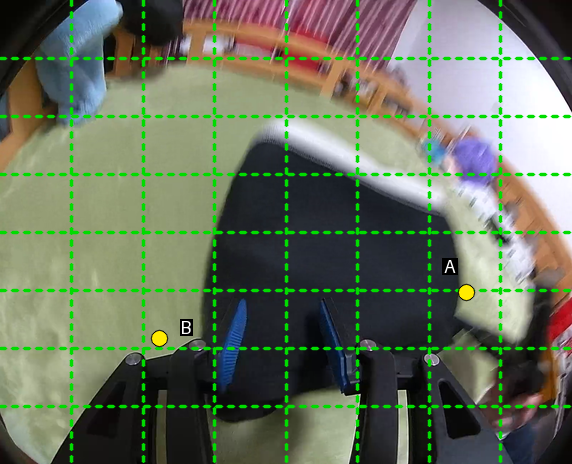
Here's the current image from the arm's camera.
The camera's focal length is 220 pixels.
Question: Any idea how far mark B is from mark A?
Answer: Approx. 49.6 cm.

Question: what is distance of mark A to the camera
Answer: Approx. 32.2 cm.

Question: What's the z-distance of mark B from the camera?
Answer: Approx. 13.6 cm.

